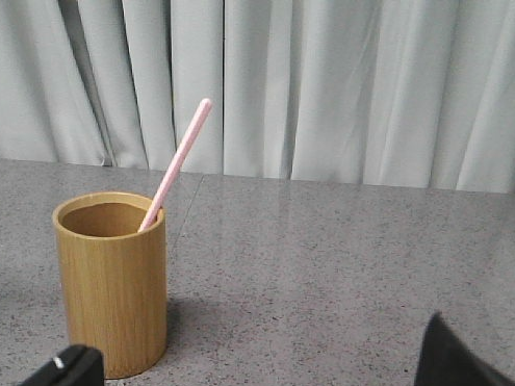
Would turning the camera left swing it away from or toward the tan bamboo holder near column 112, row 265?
toward
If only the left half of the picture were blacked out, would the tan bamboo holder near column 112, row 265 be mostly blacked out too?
yes
